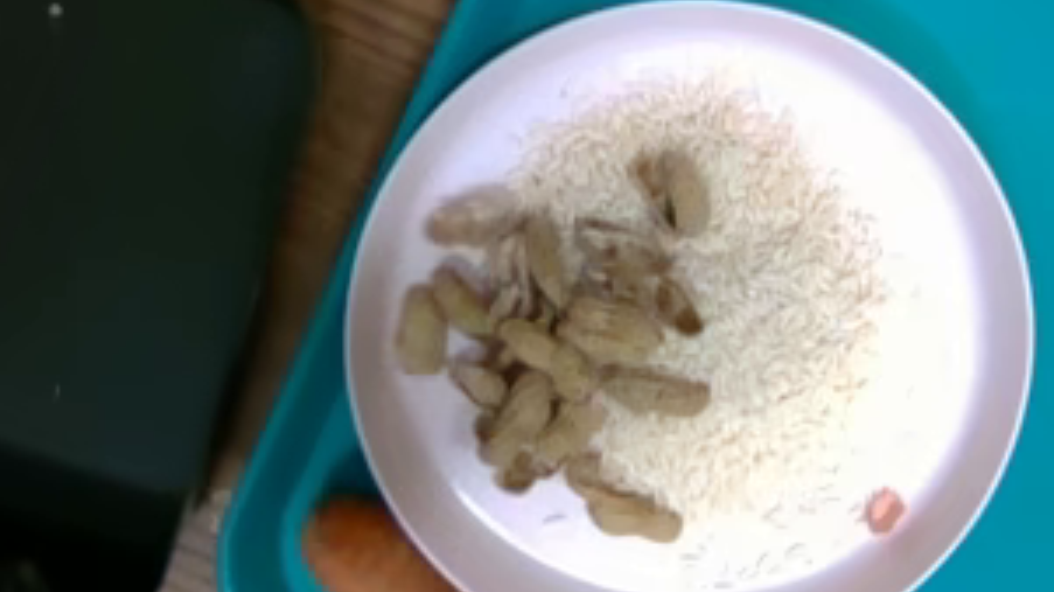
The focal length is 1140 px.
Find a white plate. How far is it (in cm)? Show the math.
Location: (576, 586)
Endpoints: (348, 336), (1031, 336)
Size in pixels = 1031 − 348 = 683 px
Actual size ≈ 18.7 cm
Distance = focal length × actual size ÷ size in pixels = 1140 × 18.7 ÷ 683 = 31.2 cm
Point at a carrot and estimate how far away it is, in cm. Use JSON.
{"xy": [372, 572], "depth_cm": 31.2}
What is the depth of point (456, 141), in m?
0.308
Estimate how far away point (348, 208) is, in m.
0.325
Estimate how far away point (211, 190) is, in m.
0.321
